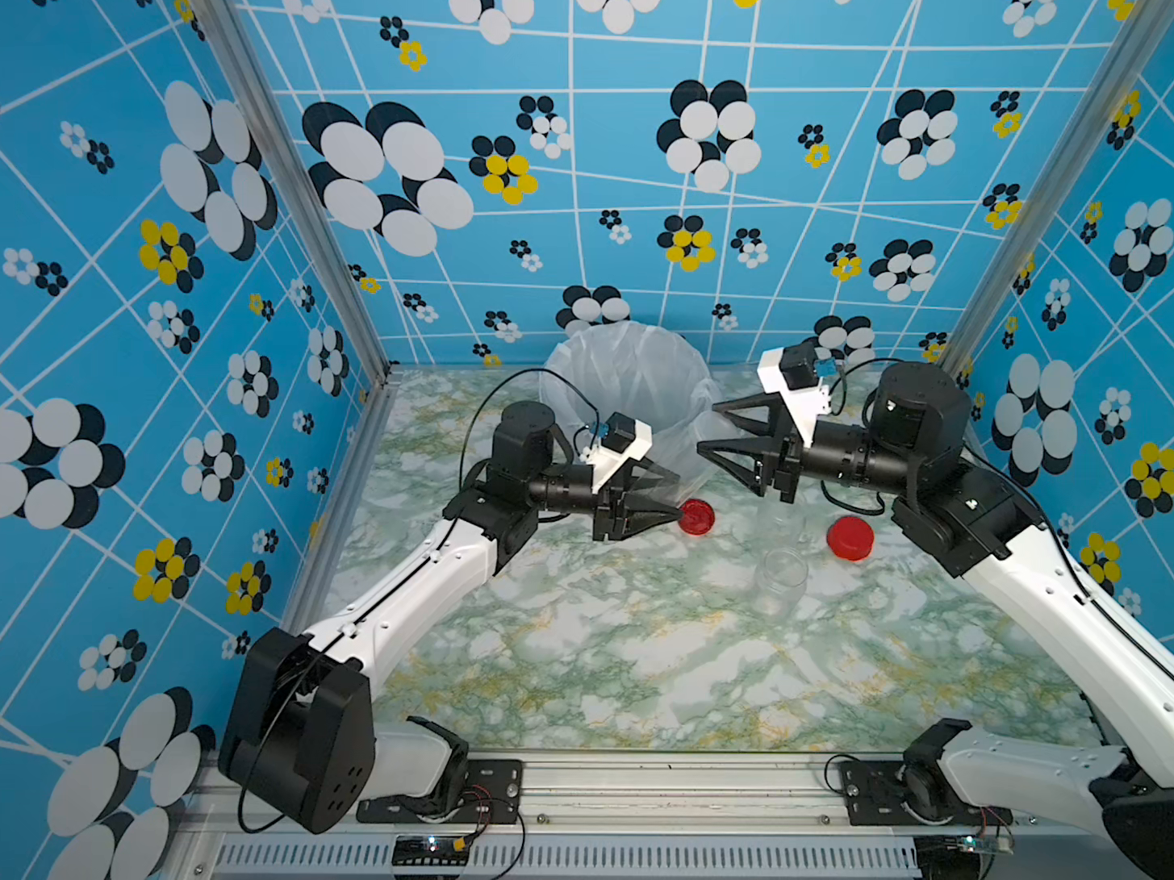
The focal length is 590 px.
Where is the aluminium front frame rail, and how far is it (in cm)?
(579, 818), 74.1 cm
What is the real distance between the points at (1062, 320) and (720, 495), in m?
0.611
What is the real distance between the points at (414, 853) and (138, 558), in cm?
48.0
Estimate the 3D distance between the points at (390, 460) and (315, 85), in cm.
60.4
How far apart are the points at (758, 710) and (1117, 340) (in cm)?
72.9
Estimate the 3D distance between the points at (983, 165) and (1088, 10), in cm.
21.2
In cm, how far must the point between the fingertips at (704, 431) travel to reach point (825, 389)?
13.2
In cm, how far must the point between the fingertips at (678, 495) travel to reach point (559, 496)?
14.2
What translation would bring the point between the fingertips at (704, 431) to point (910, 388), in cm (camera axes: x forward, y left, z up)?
-12.6, -15.2, 3.8
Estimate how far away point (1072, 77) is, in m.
0.837
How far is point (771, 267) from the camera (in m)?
1.092
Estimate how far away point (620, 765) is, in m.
0.788
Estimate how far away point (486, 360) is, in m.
1.259
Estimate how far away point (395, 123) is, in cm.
89.3
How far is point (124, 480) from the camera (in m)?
0.646
